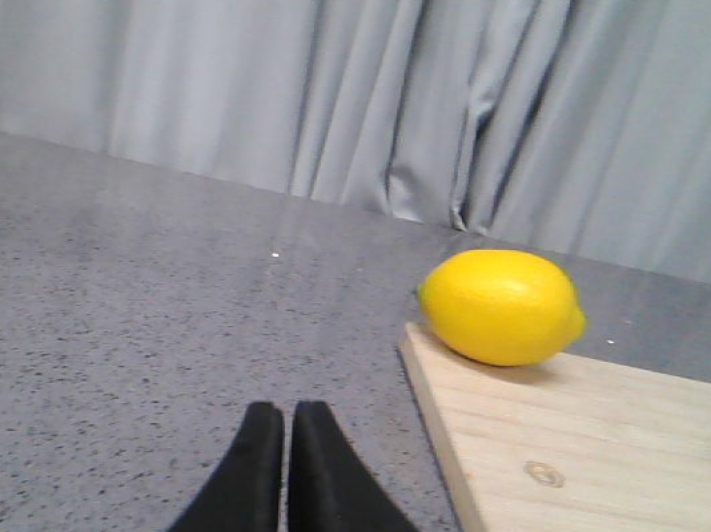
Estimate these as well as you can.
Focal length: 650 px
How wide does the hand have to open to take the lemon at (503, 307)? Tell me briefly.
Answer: Width-wise, the lemon at (503, 307) comes in at 0.082 m.
